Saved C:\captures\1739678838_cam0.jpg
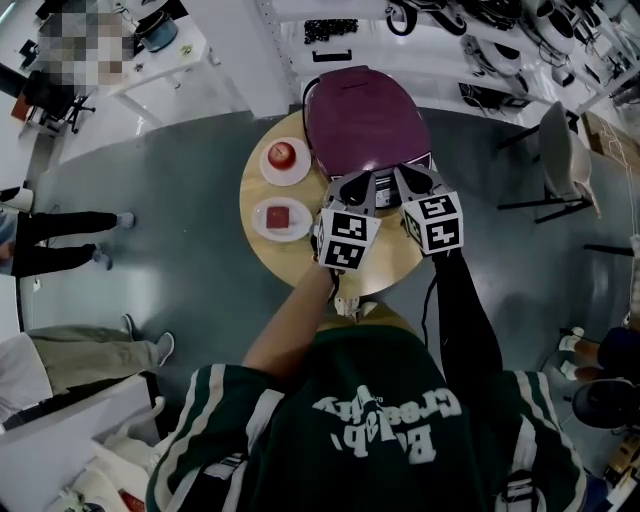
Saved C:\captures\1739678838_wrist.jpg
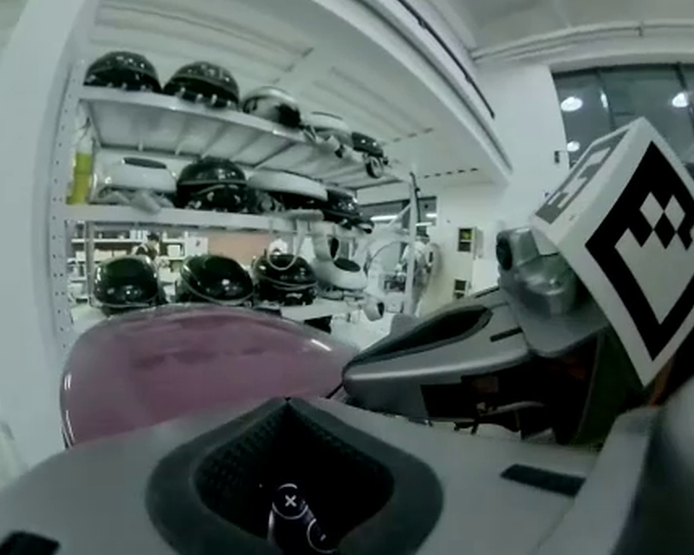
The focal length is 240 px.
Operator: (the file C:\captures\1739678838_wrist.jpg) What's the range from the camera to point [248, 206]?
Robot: 0.97 m
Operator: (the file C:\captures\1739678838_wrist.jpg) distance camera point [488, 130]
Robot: 2.74 m
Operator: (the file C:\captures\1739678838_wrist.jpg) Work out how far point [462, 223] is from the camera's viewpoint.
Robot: 4.39 m
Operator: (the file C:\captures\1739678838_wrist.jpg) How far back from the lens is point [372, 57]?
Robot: 1.35 m
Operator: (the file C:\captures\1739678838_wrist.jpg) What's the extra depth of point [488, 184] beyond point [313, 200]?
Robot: 3.06 m
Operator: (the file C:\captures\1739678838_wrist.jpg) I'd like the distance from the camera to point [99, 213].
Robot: 0.49 m
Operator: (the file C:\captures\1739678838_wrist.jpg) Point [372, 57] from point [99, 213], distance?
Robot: 1.81 m
